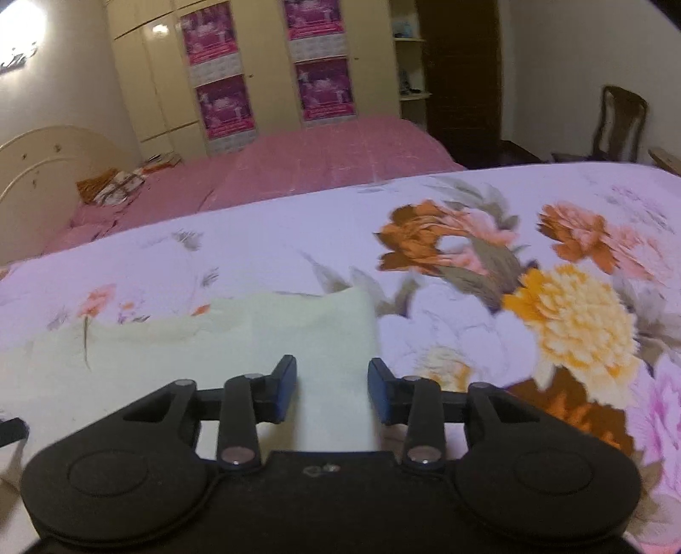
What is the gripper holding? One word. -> Nothing
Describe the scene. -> A black two-fingered gripper is in front of a pale cream cloth lying on a floral sheet. Behind it are a pink-covered bed, cream cupboards with purple posters or calendars, and a dark doorway. A wooden chair stands at the right.
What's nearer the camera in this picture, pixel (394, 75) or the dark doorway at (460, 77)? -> Pixel (394, 75).
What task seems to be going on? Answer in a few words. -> Handling or folding a cloth
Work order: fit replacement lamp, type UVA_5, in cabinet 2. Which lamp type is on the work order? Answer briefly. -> UVA_5
